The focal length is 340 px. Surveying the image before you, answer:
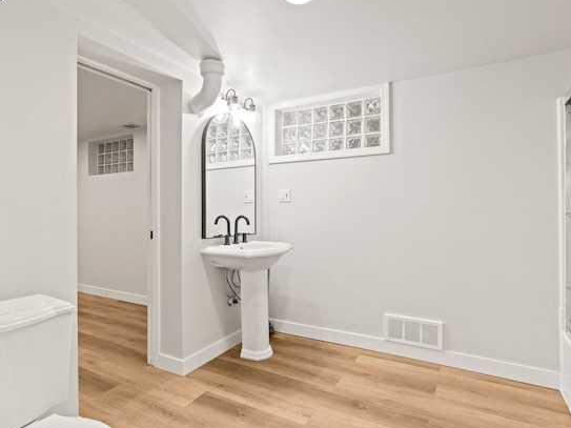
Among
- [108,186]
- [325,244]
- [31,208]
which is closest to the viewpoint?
[31,208]

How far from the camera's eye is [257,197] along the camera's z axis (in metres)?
3.09

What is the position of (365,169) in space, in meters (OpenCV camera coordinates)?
(0.64, -0.36, 2.70)

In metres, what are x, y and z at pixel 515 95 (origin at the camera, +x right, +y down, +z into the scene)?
(1.52, -0.78, 2.18)

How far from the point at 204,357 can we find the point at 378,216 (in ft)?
5.53

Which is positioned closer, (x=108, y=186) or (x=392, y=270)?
(x=392, y=270)

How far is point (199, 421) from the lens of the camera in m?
1.81

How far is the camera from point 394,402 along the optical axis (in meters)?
1.96

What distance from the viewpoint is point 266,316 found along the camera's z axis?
8.55 ft

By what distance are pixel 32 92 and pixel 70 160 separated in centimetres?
33

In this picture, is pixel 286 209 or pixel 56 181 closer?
pixel 56 181

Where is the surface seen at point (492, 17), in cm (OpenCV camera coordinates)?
(108, -103, 172)

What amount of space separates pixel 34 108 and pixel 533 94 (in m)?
2.81

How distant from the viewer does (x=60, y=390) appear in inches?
53.1

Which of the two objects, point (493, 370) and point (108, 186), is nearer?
point (493, 370)

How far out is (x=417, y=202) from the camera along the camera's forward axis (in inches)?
98.8

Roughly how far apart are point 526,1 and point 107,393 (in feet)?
10.3

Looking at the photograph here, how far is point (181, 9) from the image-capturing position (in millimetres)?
1708

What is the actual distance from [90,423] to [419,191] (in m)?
2.31

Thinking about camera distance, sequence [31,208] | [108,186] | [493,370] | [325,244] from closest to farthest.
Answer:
[31,208] → [493,370] → [325,244] → [108,186]

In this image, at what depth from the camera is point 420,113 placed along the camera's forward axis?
2.50 meters

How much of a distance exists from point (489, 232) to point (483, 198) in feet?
0.79

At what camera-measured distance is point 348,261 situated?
2785 millimetres
